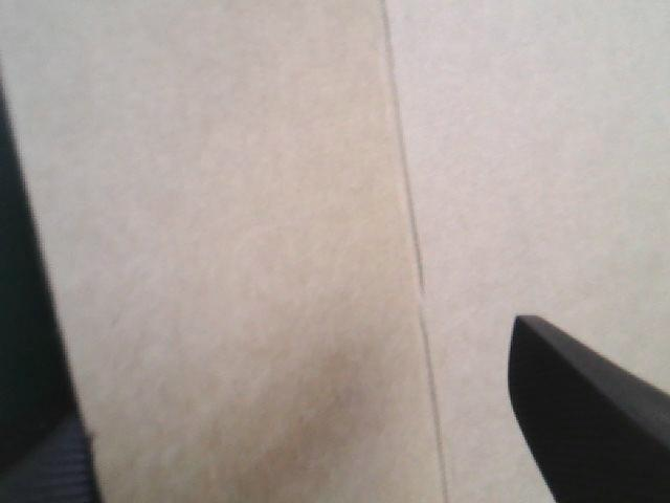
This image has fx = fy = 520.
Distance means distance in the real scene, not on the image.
I'd like to know the distance between the spot at (589, 454) and the spot at (428, 186).
=> That's roughly 0.094 meters.
I want to know how far the spot at (23, 322) is from the camera.
=> Around 0.115 meters.
Can you tell how far the spot at (544, 74) is from the camera?
=> Approximately 0.183 meters.
